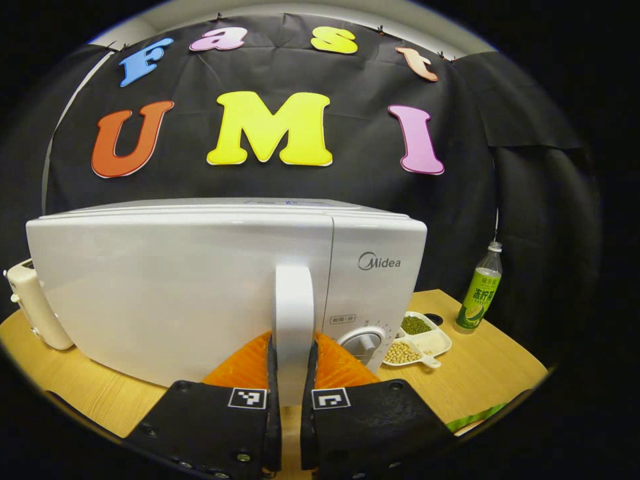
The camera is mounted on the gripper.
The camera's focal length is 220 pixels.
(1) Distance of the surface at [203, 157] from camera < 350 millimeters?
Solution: no
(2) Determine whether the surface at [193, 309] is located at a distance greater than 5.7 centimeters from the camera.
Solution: yes
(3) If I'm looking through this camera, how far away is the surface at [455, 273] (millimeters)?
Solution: 697 millimeters from the camera.
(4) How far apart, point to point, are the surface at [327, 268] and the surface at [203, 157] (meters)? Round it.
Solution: It's about 0.56 meters.
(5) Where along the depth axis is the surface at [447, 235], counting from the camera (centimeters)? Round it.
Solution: 66 centimeters from the camera.
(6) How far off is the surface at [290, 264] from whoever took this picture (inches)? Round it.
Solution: It's 5 inches away.
